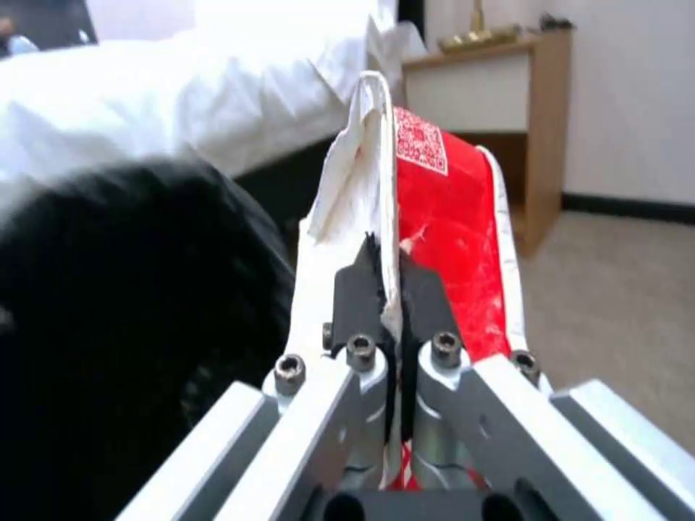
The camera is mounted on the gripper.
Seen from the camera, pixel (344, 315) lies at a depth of 0.104 metres.
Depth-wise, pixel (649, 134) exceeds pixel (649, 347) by 0.311 metres.
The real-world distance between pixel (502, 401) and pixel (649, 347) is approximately 0.840 metres.
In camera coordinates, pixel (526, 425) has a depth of 0.066 metres.
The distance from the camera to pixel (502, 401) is 0.070 metres.
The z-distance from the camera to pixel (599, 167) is 1.098 metres.
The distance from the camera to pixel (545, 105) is 0.962 metres.
